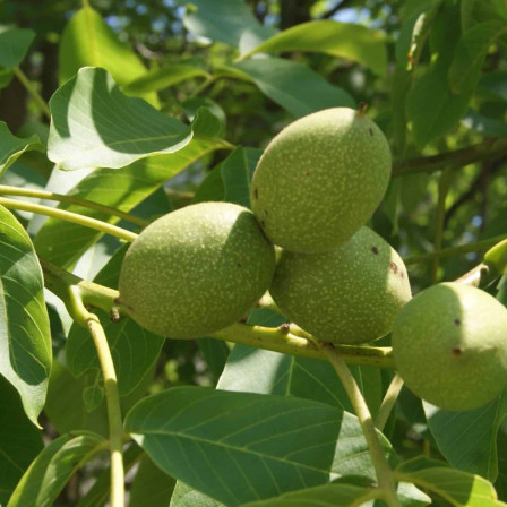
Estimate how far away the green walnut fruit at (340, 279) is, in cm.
57.0
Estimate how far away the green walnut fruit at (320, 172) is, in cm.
55.1
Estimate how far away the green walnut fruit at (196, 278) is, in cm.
55.5
